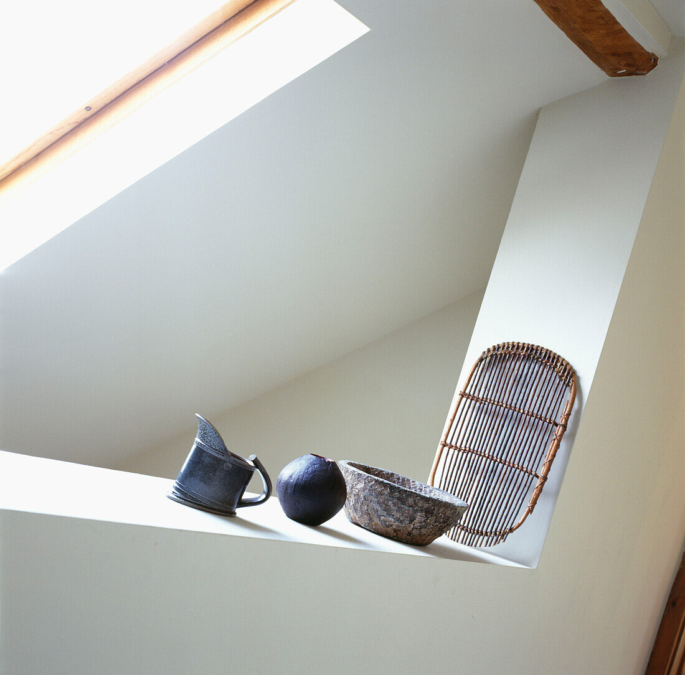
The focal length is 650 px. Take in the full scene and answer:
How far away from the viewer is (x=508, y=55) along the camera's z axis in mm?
1935

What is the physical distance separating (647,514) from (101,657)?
1.93 m

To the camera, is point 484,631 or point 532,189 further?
point 532,189

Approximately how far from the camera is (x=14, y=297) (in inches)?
81.8

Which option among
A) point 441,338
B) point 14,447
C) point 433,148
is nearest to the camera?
point 433,148

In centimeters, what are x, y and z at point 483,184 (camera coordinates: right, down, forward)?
(55, -60, 254)

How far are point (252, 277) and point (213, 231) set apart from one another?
1.12 ft

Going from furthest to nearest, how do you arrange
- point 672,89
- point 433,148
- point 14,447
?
point 14,447
point 433,148
point 672,89

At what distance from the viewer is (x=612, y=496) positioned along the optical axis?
1916mm

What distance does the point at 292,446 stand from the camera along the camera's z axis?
3619 mm

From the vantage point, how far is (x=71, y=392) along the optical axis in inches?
103

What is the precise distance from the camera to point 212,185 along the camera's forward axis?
2.04m

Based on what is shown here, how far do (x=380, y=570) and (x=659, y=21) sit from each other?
5.49ft

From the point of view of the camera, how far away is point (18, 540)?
0.74 m

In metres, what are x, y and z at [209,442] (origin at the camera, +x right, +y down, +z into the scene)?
(-0.23, 0.18, 1.12)

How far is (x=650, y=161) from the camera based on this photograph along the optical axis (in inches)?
71.1

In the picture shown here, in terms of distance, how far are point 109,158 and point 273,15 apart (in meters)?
0.62

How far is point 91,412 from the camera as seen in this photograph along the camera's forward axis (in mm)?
2783

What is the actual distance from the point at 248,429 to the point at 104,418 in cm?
89

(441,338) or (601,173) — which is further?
(441,338)

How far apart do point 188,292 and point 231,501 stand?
4.66 ft

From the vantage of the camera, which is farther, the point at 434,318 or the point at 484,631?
the point at 434,318

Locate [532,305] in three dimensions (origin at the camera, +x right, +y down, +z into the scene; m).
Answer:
(0.56, -0.09, 1.91)
